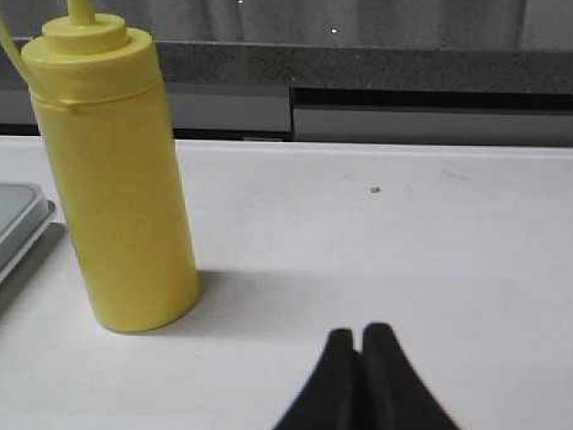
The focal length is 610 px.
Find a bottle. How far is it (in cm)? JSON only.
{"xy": [93, 73], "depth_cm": 27.6}
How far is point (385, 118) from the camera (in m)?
0.583
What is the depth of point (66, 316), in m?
0.366
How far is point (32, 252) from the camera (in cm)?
42.1
